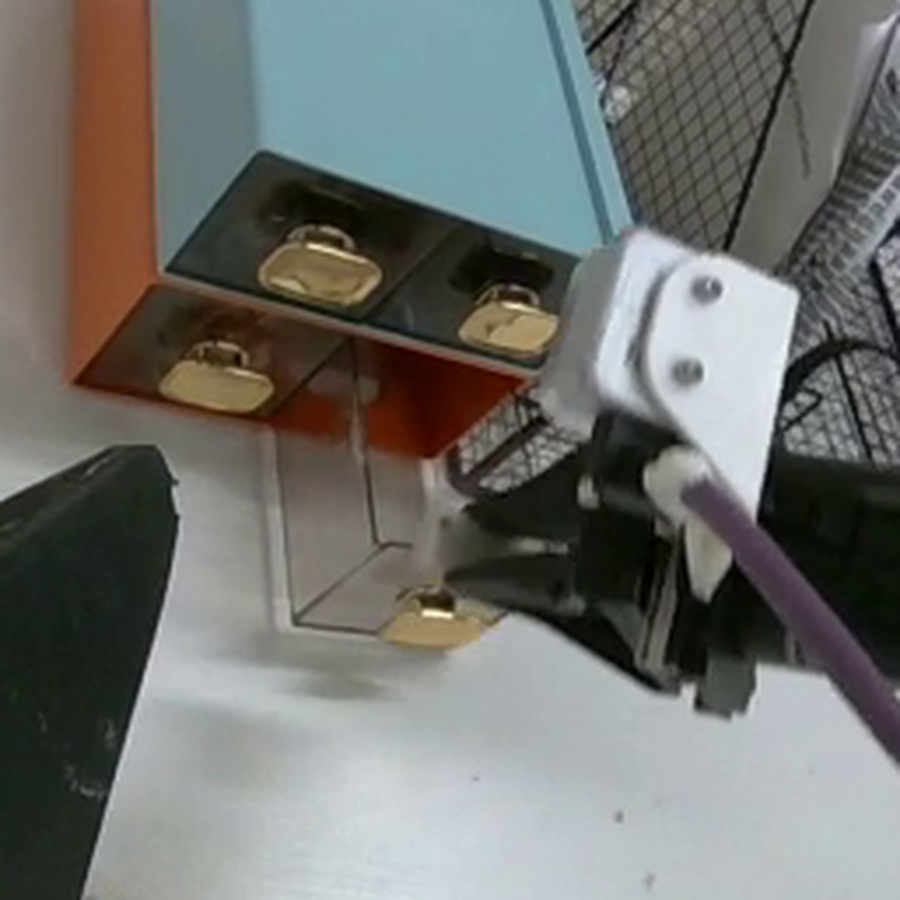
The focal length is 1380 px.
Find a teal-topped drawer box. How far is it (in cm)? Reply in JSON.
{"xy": [386, 155], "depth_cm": 45.2}
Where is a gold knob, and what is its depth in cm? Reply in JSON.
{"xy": [316, 267], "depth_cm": 44.7}
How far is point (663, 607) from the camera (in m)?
0.317
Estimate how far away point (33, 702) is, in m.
0.112
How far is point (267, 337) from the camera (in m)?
0.493
